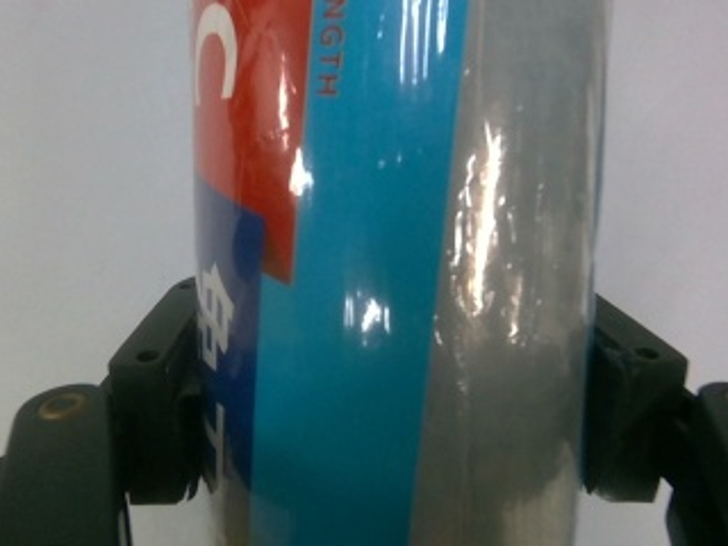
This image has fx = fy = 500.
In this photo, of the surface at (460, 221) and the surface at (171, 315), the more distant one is the surface at (171, 315).
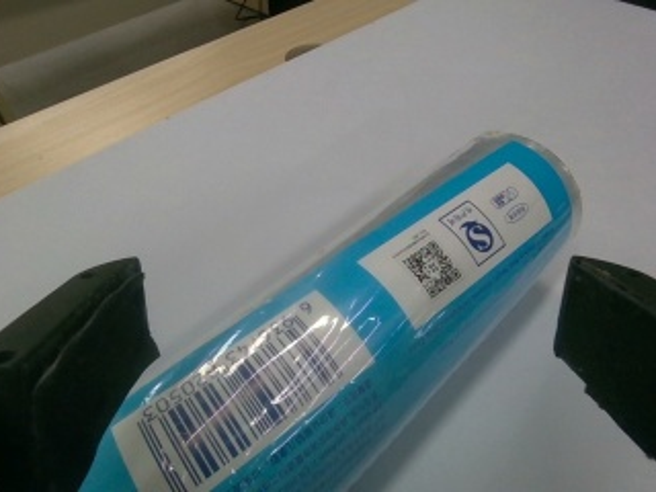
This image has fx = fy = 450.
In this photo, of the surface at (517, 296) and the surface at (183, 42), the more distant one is the surface at (183, 42).
